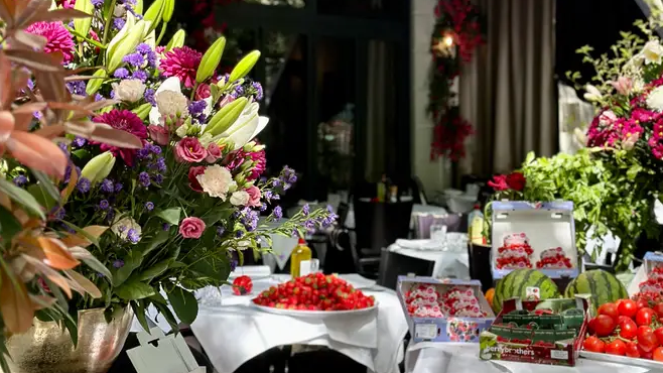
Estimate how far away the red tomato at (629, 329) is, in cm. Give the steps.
Opposite edges: (628, 316), (628, 339)
Physical size ~ 7.4 cm
Size in the image = 339 - 316 = 23 px
Focal length ~ 1060 px
Depth = focal length * physical size / size in the image = 1060 * 7.4 / 23 = 341.0 cm
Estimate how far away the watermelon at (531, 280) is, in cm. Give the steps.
Opposite edges: (492, 302), (557, 286)
Physical size ~ 23.3 cm
Size in the image = sqrt((557 - 492)**2 + (302 - 286)**2) = 67 px
Depth = focal length * physical size / size in the image = 1060 * 23.3 / 67 = 368.6 cm
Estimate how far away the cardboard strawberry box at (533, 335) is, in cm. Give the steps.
Opposite edges: (480, 333), (583, 340)
Physical size ~ 31.9 cm
Size in the image = sqrt((583 - 480)**2 + (340 - 333)**2) = 103 px
Depth = focal length * physical size / size in the image = 1060 * 31.9 / 103 = 328.3 cm
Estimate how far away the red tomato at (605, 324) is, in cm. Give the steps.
Opposite edges: (591, 324), (616, 324)
Physical size ~ 7.8 cm
Size in the image = 616 - 591 = 25 px
Depth = focal length * physical size / size in the image = 1060 * 7.8 / 25 = 330.7 cm
